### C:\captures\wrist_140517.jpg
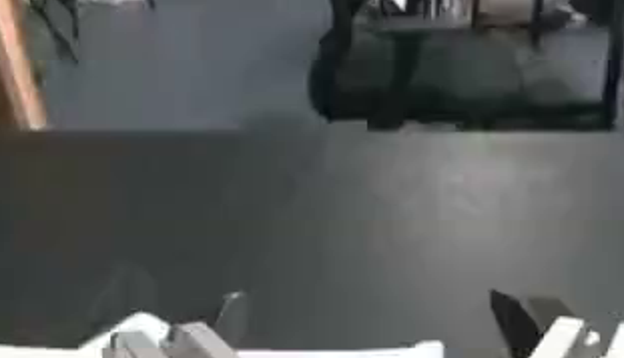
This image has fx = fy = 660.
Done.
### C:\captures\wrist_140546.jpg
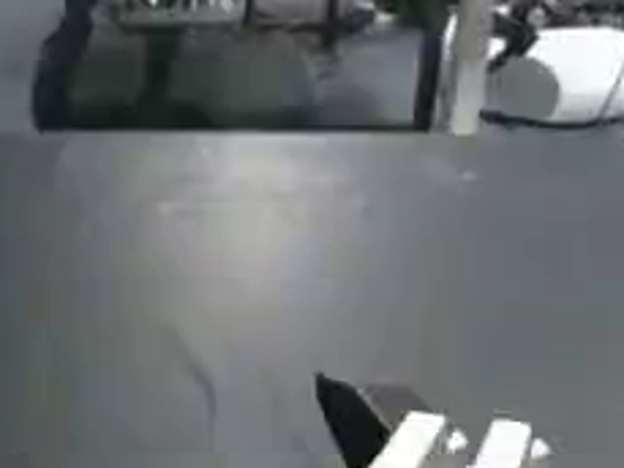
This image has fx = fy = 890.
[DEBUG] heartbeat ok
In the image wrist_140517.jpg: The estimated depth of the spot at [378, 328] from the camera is thirty-five centimetres.
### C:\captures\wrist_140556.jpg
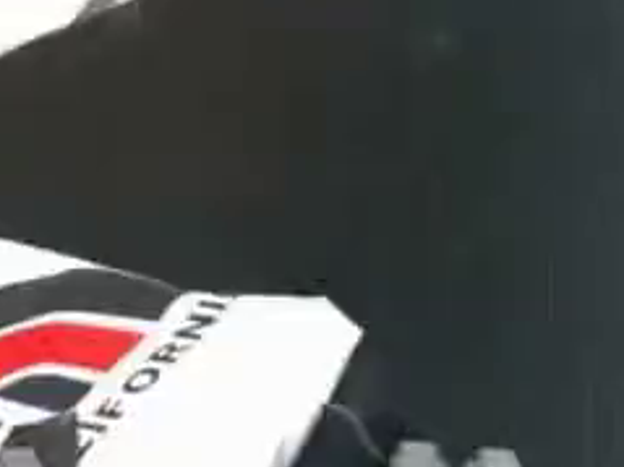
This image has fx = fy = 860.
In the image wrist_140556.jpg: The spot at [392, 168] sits thirty-one centimetres from the camera.
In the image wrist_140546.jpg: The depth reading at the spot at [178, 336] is forty centimetres.
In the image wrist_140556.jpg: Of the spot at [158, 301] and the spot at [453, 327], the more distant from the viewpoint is the spot at [158, 301].
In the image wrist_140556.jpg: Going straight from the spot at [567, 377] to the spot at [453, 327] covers four centimetres.
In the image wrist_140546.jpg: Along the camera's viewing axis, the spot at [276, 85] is one hundred seventy-one centimetres out.
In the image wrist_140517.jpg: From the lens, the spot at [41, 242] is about forty-four centimetres away.
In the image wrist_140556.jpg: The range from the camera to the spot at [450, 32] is thirty-six centimetres.
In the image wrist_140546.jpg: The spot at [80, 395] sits thirty-six centimetres from the camera.
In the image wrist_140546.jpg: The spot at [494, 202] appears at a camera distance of fifty-five centimetres.
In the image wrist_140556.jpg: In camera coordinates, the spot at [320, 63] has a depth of forty centimetres.
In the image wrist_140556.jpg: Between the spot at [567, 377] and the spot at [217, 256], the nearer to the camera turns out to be the spot at [567, 377].
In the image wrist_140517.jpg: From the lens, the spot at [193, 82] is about three hundred four centimetres away.
